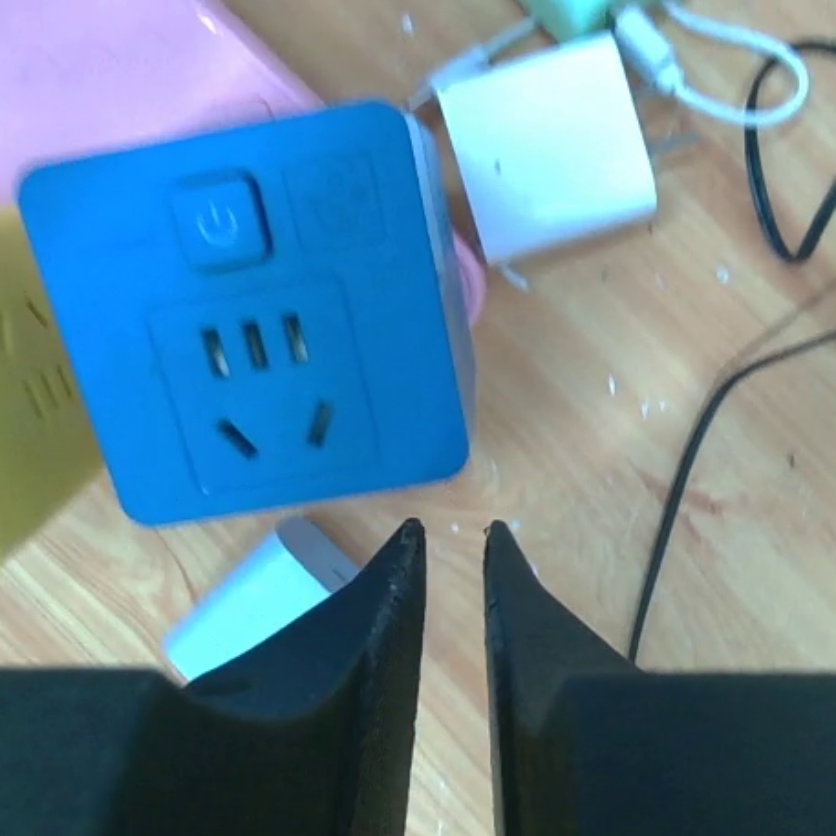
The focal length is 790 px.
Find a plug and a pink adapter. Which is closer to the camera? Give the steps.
Plug: at (244, 246), depth ≈ 11.4 cm
Pink adapter: at (55, 77), depth ≈ 16.5 cm
Comparison: 11.4 < 16.5
Closer: plug
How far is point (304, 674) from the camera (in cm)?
7.7
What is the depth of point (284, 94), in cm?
16.5
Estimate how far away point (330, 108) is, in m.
0.111
